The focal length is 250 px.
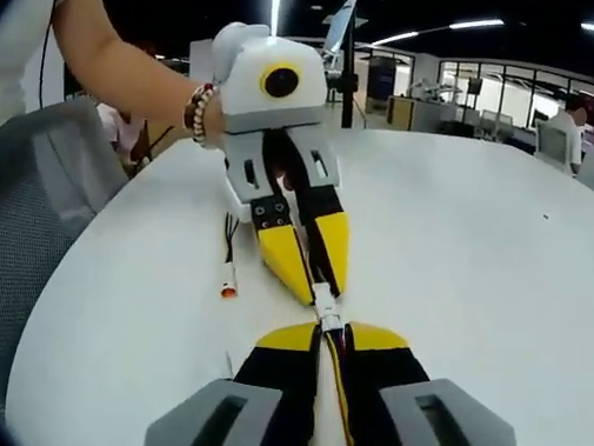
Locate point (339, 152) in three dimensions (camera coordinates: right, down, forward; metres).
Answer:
(0.073, -0.124, 0.422)

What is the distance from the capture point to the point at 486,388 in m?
0.08

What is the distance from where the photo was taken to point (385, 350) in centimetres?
8.1

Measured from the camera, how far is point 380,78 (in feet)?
15.45

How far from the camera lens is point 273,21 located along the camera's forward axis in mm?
4100

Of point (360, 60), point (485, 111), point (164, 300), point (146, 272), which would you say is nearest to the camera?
point (164, 300)

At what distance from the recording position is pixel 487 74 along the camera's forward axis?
145.85 inches

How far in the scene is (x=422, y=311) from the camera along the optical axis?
132 millimetres

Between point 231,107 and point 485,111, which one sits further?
point 485,111

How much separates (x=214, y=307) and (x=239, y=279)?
0.03 meters

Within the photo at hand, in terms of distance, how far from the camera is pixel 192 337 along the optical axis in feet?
0.40

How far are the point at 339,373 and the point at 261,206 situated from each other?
0.347ft

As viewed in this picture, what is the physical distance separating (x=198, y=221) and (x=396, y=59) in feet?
21.64

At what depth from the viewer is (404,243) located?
0.19 m

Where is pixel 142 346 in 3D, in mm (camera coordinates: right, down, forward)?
(-93, 72, 113)

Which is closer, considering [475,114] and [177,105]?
[177,105]

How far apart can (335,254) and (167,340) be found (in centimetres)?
11.4
